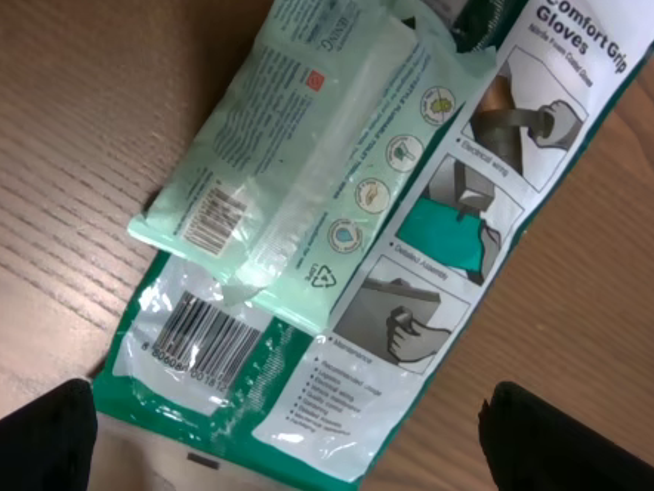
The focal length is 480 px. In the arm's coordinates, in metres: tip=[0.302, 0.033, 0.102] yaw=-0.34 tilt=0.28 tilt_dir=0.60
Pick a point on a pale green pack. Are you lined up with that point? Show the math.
Pale green pack: pixel (349, 86)
Going straight down, the gripper lands at: (245, 276)
Offset right in the picture ≈ 0.034 m
Offset up in the picture ≈ 0.067 m
Picture right, in the arm's axes = (cos(yaw), sin(yaw)) = (cos(-0.34), sin(-0.34)) = (0.943, -0.333)
Picture up, in the arm's axes = (-sin(yaw), cos(yaw)) = (0.333, 0.943)
Move = offset right × picture right + offset up × picture up = 0.034 × (0.943, -0.333) + 0.067 × (0.333, 0.943) = (0.054, 0.052) m
New position = tip + move = (0.302, 0.033) + (0.054, 0.052) = (0.356, 0.085) m
Length of the move = √(0.054² + 0.052²) = 0.075 m
Lined up (within 0.02 m)? 0.075 ≥ 0.02, so no
